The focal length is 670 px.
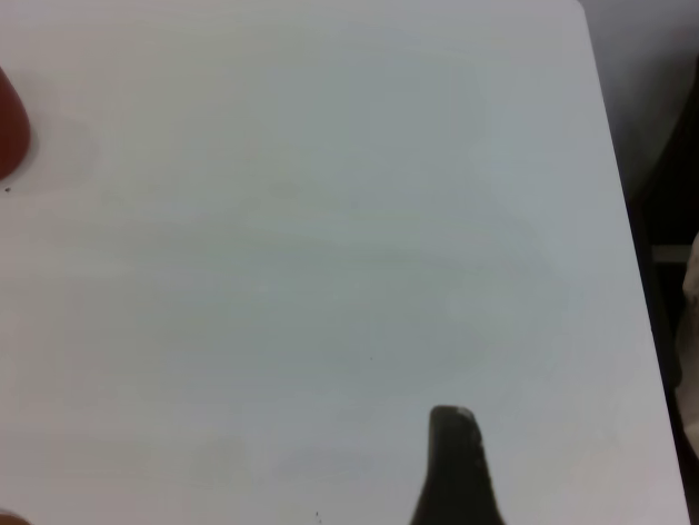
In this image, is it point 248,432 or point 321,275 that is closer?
point 248,432

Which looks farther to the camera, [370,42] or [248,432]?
[370,42]

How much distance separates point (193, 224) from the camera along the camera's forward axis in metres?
0.511

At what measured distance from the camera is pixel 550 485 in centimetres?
43.7

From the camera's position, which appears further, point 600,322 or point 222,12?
point 222,12

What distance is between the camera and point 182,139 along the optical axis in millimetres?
551

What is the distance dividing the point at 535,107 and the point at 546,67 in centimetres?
5.4

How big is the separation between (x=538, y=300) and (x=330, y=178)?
0.615 ft

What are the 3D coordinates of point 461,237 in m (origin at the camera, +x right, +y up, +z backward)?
(0.088, 0.020, -0.529)

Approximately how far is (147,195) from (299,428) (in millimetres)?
217

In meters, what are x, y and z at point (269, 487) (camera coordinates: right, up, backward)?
(-0.049, -0.139, -0.418)

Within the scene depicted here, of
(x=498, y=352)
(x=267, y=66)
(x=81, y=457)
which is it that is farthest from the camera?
(x=267, y=66)

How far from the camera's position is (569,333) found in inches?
19.49

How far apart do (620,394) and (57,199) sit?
432mm

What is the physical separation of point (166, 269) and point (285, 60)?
0.767 feet

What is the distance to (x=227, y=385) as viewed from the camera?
17.68 inches

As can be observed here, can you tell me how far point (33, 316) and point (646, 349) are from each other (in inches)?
16.98

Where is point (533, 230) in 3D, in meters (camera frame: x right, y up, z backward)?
(0.146, 0.025, -0.539)

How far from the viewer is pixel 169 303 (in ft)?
1.560

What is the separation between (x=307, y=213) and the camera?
52.7 cm

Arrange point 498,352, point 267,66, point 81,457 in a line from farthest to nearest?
point 267,66
point 498,352
point 81,457

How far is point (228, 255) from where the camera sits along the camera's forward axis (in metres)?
0.500

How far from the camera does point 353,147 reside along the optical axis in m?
0.565
